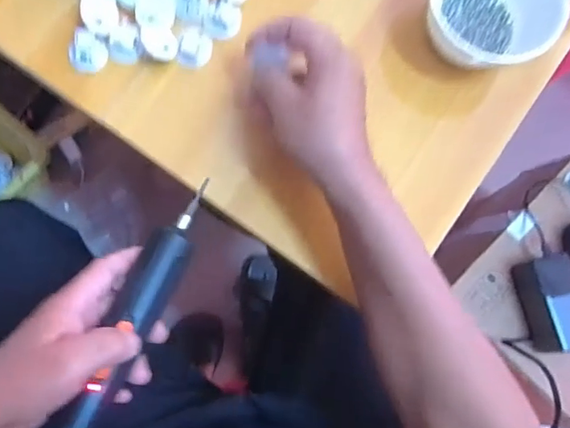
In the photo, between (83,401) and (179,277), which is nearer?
(83,401)

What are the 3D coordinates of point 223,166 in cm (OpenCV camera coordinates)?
(-5.6, -3.9, 43.9)

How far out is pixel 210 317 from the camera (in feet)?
2.72

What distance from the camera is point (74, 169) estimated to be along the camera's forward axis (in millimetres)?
847

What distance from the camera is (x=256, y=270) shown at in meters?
0.89

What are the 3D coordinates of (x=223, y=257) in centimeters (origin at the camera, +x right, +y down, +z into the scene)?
(-11.5, 8.0, 89.5)

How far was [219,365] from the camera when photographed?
0.84 m

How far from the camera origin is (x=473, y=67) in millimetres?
490

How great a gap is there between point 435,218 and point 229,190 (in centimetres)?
18.2

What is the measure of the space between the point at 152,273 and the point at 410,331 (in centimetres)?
18.7

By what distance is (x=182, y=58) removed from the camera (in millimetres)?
448

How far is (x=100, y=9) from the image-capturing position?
0.43 m

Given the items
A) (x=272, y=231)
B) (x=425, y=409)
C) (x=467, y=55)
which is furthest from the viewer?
(x=467, y=55)

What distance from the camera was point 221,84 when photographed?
1.483 feet

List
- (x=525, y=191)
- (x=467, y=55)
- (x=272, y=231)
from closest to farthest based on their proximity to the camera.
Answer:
(x=272, y=231) < (x=467, y=55) < (x=525, y=191)

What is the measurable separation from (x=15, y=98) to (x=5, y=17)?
46.6 cm

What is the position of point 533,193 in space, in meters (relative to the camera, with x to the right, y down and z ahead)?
(0.352, -0.021, 0.806)

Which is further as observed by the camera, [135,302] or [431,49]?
[431,49]

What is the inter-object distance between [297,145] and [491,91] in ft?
0.66

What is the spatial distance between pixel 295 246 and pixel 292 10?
0.23 m

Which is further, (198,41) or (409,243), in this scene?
(198,41)

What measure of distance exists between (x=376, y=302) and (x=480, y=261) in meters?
0.45

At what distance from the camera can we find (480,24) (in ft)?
1.68
